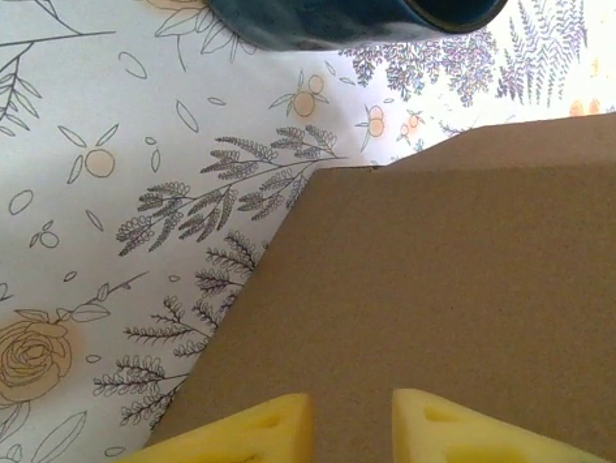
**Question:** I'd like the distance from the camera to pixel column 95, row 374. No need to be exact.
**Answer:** ~0.18 m

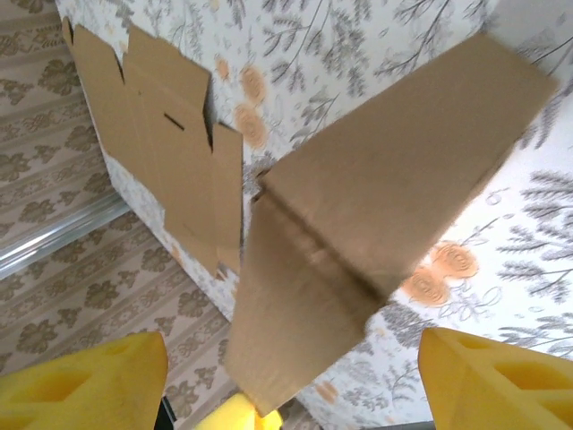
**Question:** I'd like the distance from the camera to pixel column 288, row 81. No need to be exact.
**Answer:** ~0.25 m

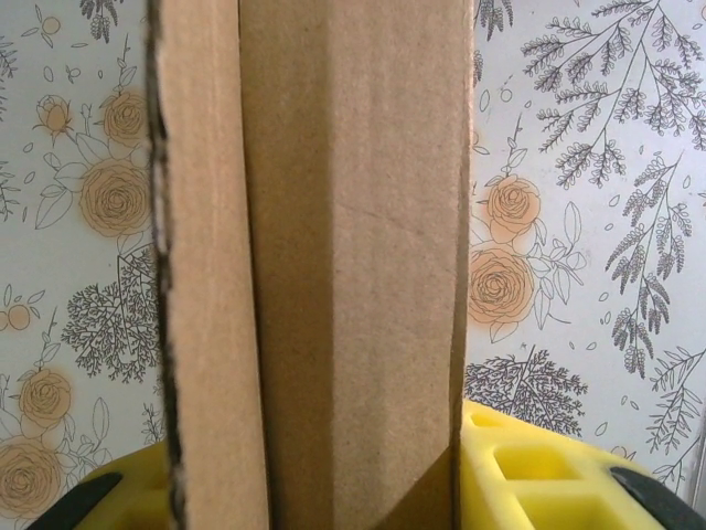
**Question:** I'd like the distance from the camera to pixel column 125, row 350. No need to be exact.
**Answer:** ~0.21 m

